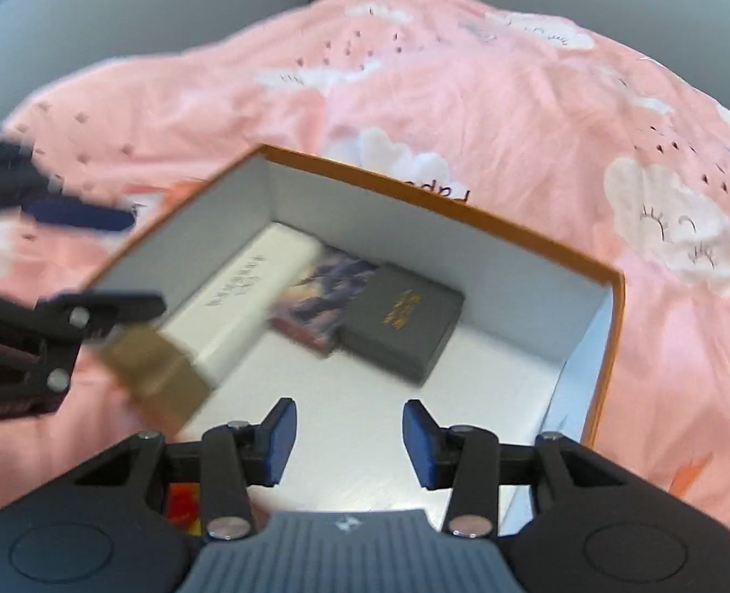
which is deeper point [323, 233] or point [84, 585]
Answer: point [323, 233]
which is deeper point [285, 78] or the long white box at [243, 298]
Answer: point [285, 78]
which is deeper point [586, 435] or point [673, 426]
Answer: point [673, 426]
which is deeper point [355, 140] or point [365, 51]
Answer: point [365, 51]
Length of the straight line joining point [365, 51] and the long white box at [243, 298] (millimetres)? No need to be exact. Just the number.
Answer: 548
For the log: distance between point [586, 435] and point [323, 233] (millimetres)? No need to be exact. Just the number.
Answer: 272
